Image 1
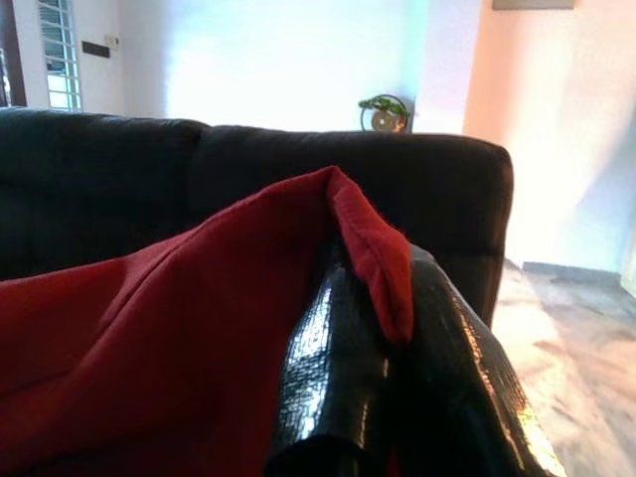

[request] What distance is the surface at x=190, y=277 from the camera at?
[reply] 0.083 m
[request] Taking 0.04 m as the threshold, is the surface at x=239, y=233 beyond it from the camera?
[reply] yep
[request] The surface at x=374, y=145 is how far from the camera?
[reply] 0.846 m
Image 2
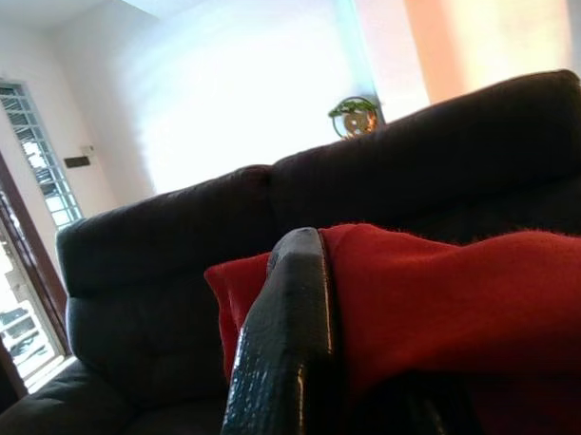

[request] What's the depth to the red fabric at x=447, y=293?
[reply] 0.060 m
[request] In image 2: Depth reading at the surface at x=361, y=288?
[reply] 0.064 m
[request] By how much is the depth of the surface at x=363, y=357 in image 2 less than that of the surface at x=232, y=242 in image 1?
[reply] 0.029 m
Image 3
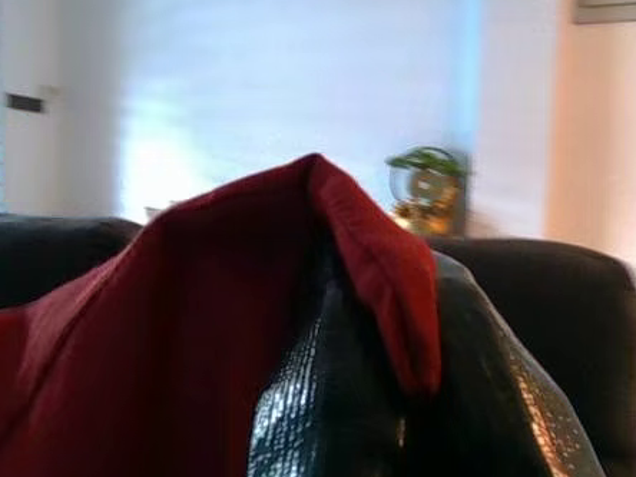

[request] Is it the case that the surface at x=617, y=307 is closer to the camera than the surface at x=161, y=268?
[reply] nope
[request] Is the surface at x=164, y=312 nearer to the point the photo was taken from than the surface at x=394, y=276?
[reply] nope
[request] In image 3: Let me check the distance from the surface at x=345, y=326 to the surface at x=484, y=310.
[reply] 0.015 m
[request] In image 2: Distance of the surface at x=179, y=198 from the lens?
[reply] 0.978 m
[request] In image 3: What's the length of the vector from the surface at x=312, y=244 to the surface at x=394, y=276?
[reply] 0.013 m
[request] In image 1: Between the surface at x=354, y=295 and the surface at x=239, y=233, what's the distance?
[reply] 0.035 m
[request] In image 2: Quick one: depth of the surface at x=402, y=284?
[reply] 0.063 m
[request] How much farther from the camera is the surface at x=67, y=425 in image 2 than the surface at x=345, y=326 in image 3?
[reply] 0.798 m
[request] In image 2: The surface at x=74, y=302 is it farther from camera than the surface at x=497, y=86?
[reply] yep
